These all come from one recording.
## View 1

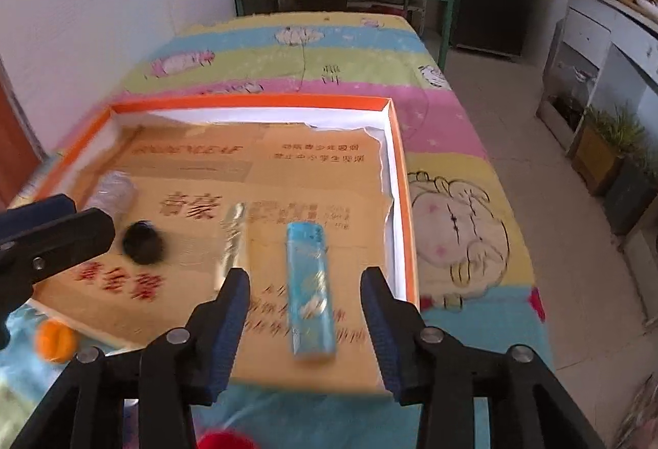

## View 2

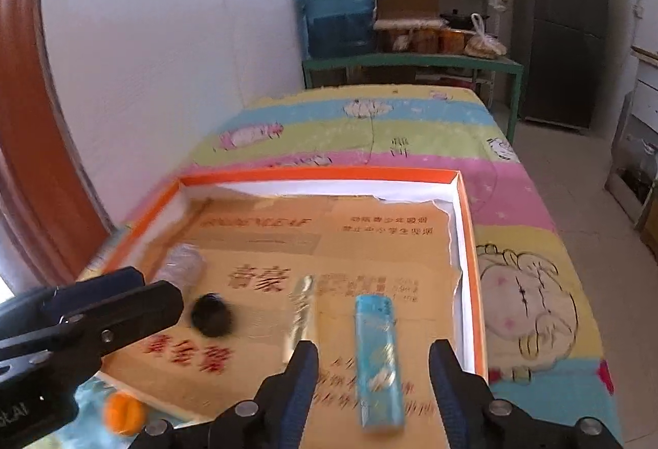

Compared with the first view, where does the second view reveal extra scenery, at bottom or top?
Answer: Top
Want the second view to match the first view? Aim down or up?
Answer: Down
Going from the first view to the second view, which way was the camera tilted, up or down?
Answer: Up
